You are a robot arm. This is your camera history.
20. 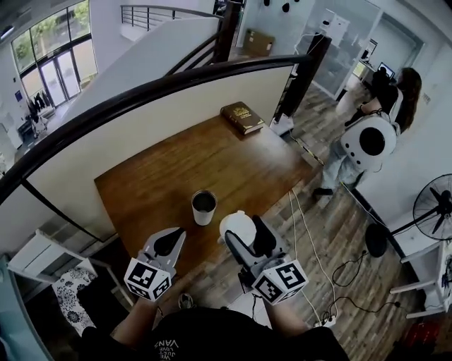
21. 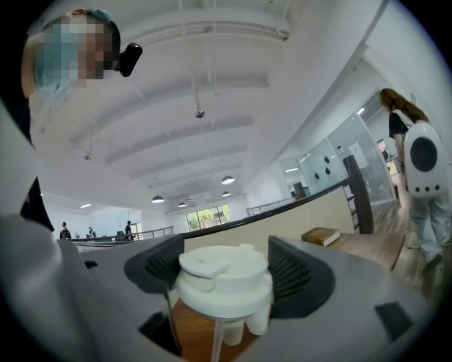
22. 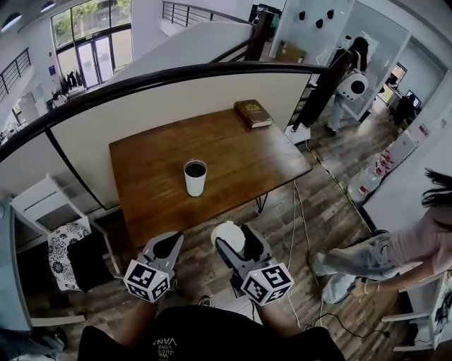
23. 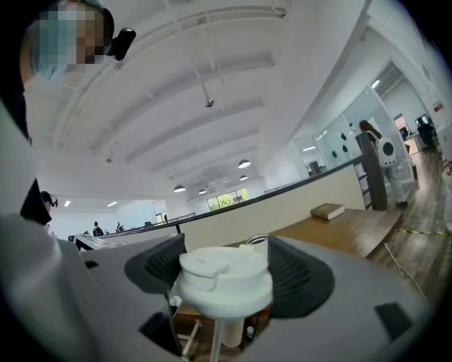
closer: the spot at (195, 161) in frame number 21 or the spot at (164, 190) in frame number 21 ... spot at (195, 161) in frame number 21
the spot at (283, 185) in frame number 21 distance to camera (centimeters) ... 334
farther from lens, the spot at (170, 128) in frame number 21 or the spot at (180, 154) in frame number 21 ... spot at (180, 154) in frame number 21
